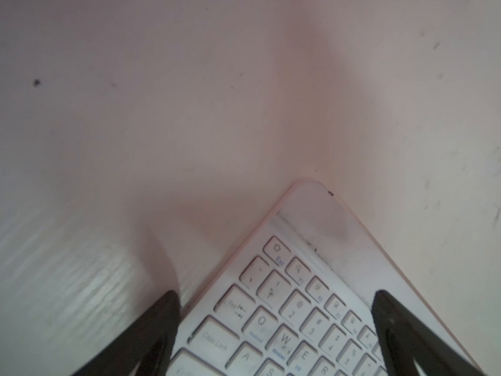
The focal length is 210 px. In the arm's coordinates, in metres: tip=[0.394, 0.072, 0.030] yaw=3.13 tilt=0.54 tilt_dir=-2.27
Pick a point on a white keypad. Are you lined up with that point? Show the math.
White keypad: pixel (280, 253)
Going straight down, the gripper lands at: (265, 286)
Error right in the image ~ 0.008 m
Error up in the image ~ 0.015 m
Image right, in the arm's axes = (cos(yaw), sin(yaw)) = (cos(3.13), sin(3.13)) = (-1.000, 0.012)
Image up, in the arm's axes = (-sin(yaw), cos(yaw)) = (-0.012, -1.000)
Move = error right * image right + error up * image up = 0.008 * (-1.000, 0.012) + 0.015 * (-0.012, -1.000) = (-0.008, -0.015) m
New position = tip + move = (0.394, 0.072) + (-0.008, -0.015) = (0.386, 0.057) m
Length of the move = sqrt((-0.008)**2 + (-0.015)**2) = 0.017 m
Lined up (within 0.02 m)? 0.017 < 0.02, so yes
